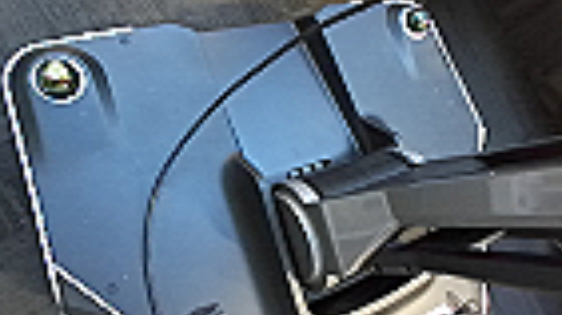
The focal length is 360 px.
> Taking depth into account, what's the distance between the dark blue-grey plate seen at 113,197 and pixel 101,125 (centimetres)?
8.0 centimetres.
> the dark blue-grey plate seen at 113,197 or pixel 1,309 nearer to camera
The dark blue-grey plate seen at 113,197.
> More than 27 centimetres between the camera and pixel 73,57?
Yep.
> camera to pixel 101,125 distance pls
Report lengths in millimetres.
381 millimetres.
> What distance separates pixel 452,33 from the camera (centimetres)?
111.1 centimetres.
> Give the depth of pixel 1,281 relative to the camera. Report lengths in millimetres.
512 millimetres.
